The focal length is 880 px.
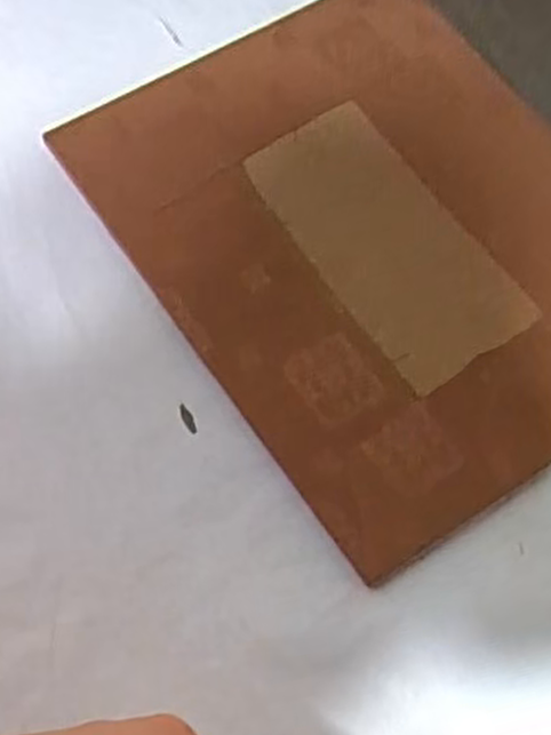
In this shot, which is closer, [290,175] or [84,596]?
[84,596]

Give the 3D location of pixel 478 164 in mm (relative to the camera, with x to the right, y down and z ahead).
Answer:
(85, -84, 382)

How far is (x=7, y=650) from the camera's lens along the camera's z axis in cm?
29.0

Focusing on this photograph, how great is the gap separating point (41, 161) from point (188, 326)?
0.340ft

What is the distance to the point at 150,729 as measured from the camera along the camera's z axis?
206 millimetres

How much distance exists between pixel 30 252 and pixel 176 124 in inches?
3.28

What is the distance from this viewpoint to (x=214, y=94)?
0.40 meters

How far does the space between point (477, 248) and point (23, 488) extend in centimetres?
20.4

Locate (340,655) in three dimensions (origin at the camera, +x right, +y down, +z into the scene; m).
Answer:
(0.022, 0.099, 0.293)

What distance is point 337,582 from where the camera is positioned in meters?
0.30

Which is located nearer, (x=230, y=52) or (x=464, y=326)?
(x=464, y=326)

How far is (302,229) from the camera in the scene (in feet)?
1.21

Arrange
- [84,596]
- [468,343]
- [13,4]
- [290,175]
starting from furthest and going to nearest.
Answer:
[13,4] > [290,175] > [468,343] > [84,596]

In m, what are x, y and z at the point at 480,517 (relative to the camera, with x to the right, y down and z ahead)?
(0.075, 0.055, 0.317)

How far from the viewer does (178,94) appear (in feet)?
1.30

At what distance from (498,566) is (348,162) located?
18.1 cm

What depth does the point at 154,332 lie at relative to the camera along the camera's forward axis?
348mm

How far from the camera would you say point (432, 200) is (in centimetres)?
37.6

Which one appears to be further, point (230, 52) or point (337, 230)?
point (230, 52)

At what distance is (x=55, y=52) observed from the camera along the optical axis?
1.351 ft

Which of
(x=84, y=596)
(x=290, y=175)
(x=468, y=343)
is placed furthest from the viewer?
(x=290, y=175)

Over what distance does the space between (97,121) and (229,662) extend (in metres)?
0.24

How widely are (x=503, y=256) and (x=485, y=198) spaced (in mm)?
28
